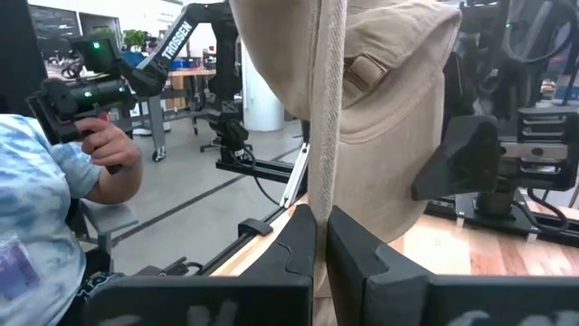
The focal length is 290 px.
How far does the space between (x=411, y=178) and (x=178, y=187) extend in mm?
2755

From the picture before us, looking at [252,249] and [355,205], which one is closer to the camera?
[355,205]

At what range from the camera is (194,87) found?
4.215 meters

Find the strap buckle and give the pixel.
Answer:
(363,67)

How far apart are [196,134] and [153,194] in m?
2.006

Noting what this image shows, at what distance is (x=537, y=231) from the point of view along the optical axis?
0.486 meters

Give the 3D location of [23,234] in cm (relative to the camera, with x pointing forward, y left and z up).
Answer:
(49.6, 45.6, -11.8)

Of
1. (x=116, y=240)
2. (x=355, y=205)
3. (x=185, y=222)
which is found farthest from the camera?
(x=185, y=222)

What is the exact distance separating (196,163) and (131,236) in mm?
1507

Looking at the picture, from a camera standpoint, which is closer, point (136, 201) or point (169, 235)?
point (169, 235)

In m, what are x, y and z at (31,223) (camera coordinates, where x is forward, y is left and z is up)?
(0.511, 0.455, -0.102)

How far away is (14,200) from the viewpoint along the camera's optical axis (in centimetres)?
49.1

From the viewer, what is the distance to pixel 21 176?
52.0cm

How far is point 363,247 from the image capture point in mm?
71

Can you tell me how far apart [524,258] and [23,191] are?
0.834 m

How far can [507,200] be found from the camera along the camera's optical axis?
517 millimetres

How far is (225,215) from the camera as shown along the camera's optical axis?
2.267 meters

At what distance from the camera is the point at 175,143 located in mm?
4138

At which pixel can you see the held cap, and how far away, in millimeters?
(323, 196), 93 millimeters
